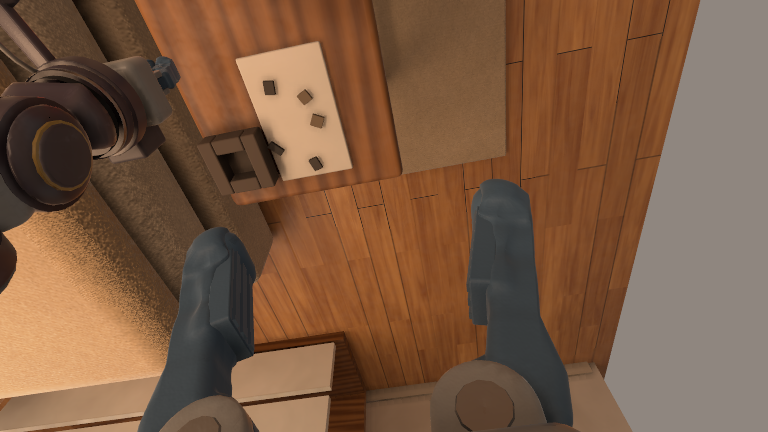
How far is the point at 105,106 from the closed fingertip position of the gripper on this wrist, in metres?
0.228

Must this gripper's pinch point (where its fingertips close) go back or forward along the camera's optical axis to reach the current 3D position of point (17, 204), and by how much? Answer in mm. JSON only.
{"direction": "forward", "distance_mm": 64}

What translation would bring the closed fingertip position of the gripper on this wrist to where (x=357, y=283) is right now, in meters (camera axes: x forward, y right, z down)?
(1.969, -0.140, 0.374)

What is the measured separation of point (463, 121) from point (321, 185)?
0.911 meters

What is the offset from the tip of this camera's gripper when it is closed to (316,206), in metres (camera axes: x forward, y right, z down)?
(1.672, -0.317, -0.050)

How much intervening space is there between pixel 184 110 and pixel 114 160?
3.675 feet

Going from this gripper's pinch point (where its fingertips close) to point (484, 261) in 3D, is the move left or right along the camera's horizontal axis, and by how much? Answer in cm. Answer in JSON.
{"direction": "right", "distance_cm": 3.2}

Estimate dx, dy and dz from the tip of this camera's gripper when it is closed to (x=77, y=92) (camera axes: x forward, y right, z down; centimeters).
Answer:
(10.6, -18.0, -8.0)

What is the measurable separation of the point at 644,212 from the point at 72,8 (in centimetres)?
234.9

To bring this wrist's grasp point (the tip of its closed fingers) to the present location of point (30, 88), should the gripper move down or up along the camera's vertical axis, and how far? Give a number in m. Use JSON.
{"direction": "up", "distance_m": 0.083}

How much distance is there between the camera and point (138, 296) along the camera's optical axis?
103.4 centimetres

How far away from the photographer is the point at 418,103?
150.1cm

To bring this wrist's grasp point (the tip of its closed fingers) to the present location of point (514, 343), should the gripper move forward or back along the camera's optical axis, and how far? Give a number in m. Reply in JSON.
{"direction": "back", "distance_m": 0.052}

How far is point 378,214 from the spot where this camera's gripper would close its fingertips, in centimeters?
170.9

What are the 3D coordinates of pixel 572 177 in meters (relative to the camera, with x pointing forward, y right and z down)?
(1.743, 0.882, -0.180)

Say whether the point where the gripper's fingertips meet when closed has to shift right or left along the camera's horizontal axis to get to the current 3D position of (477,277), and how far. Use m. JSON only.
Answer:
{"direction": "right", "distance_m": 0.030}

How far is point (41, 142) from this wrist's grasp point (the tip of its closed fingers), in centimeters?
18.4

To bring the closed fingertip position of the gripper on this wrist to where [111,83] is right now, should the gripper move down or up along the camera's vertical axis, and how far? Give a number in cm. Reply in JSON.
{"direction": "up", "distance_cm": 9.4}

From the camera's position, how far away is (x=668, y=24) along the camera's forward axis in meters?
1.385

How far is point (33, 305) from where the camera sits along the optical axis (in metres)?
0.973
